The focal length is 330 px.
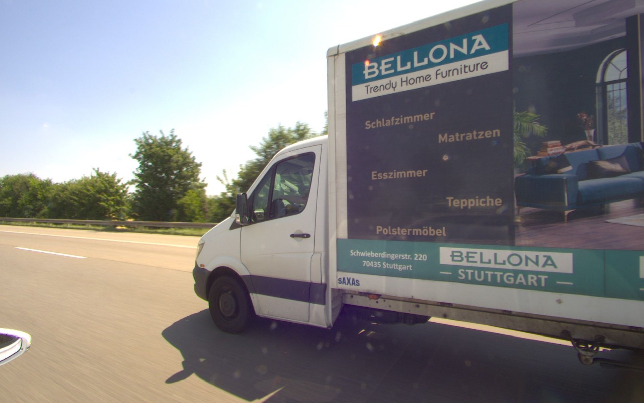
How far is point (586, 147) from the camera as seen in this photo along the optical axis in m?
2.16

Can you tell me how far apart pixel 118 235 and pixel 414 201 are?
73.4ft

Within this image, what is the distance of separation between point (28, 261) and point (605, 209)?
43.9ft

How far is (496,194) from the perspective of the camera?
7.89 ft

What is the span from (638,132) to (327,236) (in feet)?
7.91

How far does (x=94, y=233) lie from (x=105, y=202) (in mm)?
11509

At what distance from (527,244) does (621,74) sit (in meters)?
1.16

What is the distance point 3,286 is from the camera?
661 cm

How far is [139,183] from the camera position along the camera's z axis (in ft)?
91.3

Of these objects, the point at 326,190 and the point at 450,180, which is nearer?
the point at 450,180

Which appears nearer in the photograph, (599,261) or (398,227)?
(599,261)

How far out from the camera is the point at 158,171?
90.0 ft

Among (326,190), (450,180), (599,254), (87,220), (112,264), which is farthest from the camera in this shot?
(87,220)

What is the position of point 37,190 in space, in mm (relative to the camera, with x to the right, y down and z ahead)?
(-35175, -2065, 40656)

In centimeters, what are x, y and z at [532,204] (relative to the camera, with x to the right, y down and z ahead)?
(148, -2, 231)

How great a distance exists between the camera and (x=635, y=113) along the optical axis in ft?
6.64

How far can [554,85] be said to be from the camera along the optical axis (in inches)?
87.8

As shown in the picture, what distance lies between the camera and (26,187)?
42.8 meters

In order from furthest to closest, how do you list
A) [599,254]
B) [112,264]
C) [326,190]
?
[112,264]
[326,190]
[599,254]

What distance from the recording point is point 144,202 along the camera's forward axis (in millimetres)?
27324

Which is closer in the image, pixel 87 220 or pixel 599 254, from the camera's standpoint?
pixel 599 254

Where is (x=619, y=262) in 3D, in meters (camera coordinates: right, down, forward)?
(1.85, 0.33, 2.05)

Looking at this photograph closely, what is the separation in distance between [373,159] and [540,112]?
1780 millimetres
